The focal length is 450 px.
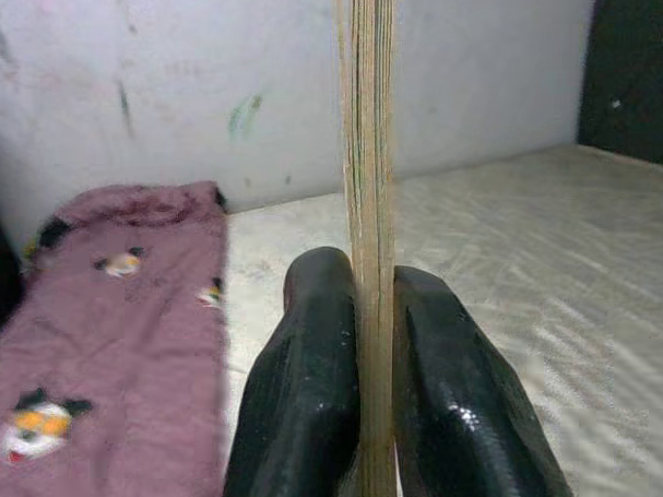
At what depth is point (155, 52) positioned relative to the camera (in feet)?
3.629

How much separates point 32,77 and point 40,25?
0.388ft

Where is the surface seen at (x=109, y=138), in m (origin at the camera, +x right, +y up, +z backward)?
(-0.576, 0.287, -1.151)

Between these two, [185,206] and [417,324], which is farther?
[185,206]

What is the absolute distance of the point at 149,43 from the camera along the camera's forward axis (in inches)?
43.06

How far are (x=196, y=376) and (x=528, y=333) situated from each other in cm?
51.4

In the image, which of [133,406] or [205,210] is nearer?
[133,406]

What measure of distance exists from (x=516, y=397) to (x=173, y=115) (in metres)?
1.252

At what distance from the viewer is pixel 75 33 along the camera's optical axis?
1.047 meters

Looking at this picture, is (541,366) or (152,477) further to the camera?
(541,366)

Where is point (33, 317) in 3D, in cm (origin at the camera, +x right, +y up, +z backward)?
(-57.2, -13.2, -84.8)

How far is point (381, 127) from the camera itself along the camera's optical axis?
80mm

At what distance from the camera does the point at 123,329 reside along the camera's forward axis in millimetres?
789

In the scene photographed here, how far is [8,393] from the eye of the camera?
0.683m

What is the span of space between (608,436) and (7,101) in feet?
4.447

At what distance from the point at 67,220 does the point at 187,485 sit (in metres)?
0.880

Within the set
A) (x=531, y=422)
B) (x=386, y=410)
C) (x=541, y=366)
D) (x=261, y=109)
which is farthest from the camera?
(x=261, y=109)

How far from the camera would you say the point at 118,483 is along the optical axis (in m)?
0.513

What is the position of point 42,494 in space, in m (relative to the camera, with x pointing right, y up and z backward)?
(-0.342, -0.291, -0.523)

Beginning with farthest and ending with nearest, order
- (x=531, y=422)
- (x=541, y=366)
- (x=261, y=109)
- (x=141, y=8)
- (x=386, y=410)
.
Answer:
1. (x=261, y=109)
2. (x=141, y=8)
3. (x=541, y=366)
4. (x=386, y=410)
5. (x=531, y=422)

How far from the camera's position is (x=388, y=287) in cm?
8.2

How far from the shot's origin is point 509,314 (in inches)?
28.84

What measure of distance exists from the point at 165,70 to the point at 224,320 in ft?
2.312
